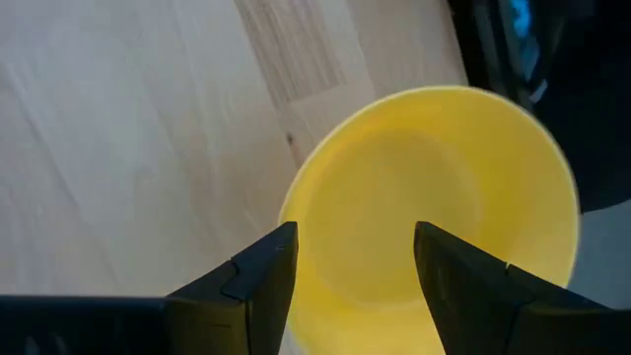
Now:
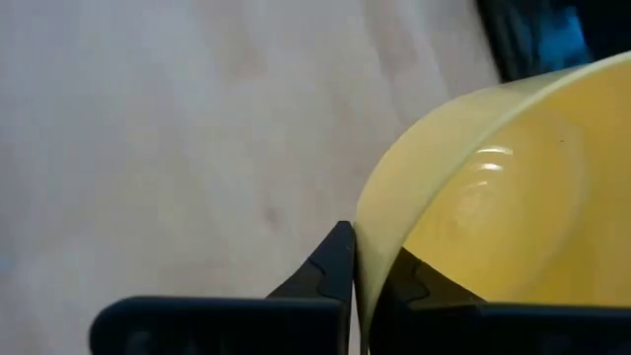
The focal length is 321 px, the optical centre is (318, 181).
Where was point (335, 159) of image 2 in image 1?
[190, 269]
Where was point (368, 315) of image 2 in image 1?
on the gripper
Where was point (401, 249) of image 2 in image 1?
on the gripper
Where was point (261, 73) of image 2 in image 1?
[14, 104]
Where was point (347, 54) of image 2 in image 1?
[205, 72]
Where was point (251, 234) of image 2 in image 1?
out of view
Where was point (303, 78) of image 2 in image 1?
[112, 117]
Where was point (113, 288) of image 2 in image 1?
out of view
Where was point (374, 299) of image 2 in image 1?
on the gripper
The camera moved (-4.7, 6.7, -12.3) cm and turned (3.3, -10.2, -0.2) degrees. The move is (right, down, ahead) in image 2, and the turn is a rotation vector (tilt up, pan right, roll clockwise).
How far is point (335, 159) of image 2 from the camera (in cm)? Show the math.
Same point in image 1: (190, 269)
Lens distortion: small
Without the rotation = (190, 269) rotated by (-3.3, 10.2, 0.2) degrees = (251, 284)
Shift in y = 284 - 159 = 125 px
Pixels from centre = 284 - 181 = 103 px
Depth = (focal length * move down - pixels from centre * move ahead) / shift = (321 * 6.7 - 103 * (-12.3)) / 125 = (2150.7 - (-1266.9)) / 125 = 3417.6 / 125 = 27.3 cm
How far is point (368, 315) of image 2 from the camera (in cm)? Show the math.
Same point in image 1: it moves with the camera, so can't triangulate
Depth by eye: about 7.5 cm
